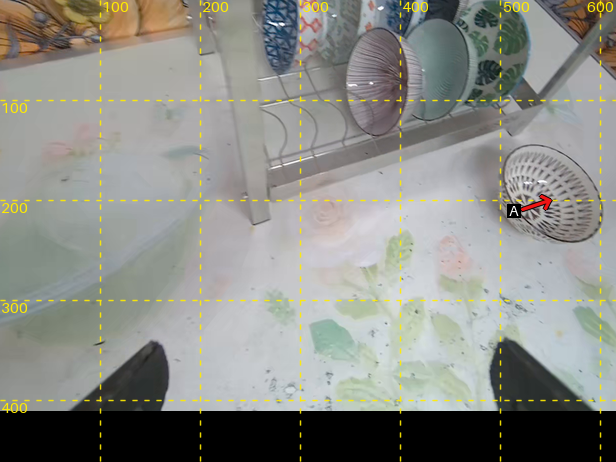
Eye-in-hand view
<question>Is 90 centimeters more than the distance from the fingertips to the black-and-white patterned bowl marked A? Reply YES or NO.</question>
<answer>YES.</answer>
